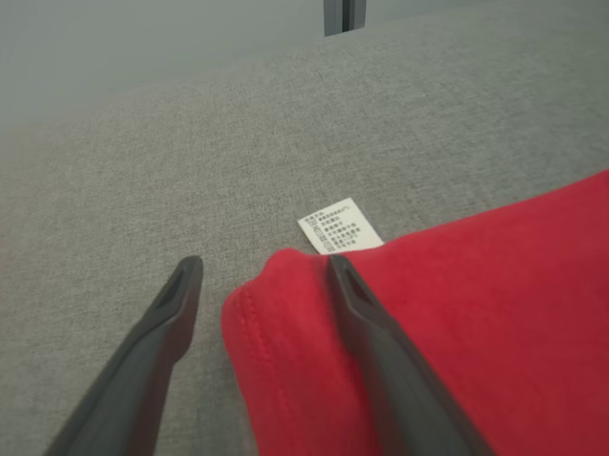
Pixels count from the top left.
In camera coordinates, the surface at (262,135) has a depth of 18 cm.
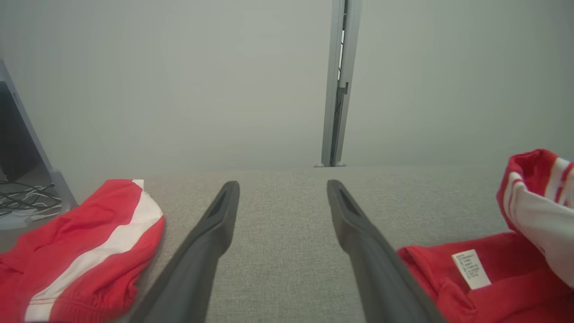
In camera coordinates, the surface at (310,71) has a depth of 62 cm.
